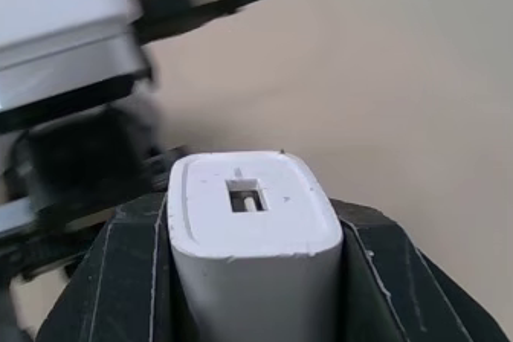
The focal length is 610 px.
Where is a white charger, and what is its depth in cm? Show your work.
Pixel: (255, 234)
Edges: (196, 325), (335, 325)
Size in pixels = 335 − 196 = 139 px
Real size ≈ 1.8 cm
Distance from the camera = focal length × real size ÷ size in pixels = 610 × 1.8 ÷ 139 = 7.9 cm
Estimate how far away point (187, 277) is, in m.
0.071
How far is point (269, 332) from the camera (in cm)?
7.3
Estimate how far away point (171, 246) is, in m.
0.074
